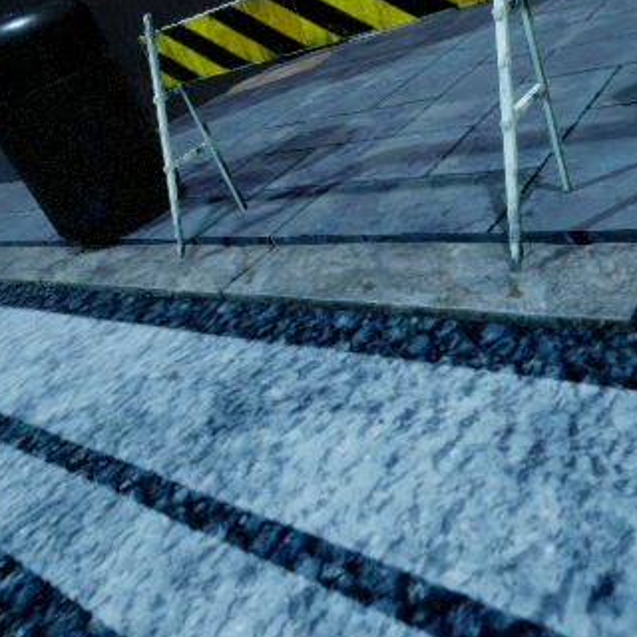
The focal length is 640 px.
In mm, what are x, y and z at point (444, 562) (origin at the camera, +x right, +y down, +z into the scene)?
(187, 346, 930)

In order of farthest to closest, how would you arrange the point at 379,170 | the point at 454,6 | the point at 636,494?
the point at 379,170 → the point at 454,6 → the point at 636,494

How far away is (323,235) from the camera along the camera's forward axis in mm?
1976

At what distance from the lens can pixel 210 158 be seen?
3.50m

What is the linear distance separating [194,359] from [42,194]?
55.5 inches

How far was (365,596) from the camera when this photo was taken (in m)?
0.95

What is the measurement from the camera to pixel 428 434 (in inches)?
45.3

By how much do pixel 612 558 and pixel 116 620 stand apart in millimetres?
783

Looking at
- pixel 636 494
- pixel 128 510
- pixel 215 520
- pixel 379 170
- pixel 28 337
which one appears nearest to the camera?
pixel 636 494

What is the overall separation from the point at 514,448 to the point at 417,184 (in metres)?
1.18

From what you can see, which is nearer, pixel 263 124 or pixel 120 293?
pixel 120 293

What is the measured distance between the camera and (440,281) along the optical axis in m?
1.52

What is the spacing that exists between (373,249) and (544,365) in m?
0.73

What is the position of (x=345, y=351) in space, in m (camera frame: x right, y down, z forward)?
(0.07, 0.07, 1.54)

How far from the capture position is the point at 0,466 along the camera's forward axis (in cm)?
170

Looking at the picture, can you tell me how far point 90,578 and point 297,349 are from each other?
0.66 m

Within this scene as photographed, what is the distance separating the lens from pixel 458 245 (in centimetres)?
163

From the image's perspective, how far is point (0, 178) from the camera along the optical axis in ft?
18.5

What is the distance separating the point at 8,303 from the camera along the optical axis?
294cm

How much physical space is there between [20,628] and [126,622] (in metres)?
0.22

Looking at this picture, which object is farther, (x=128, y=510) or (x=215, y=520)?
(x=128, y=510)

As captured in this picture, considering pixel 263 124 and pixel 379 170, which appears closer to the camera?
pixel 379 170

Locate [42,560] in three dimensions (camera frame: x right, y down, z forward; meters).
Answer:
(-0.51, 0.45, 1.33)
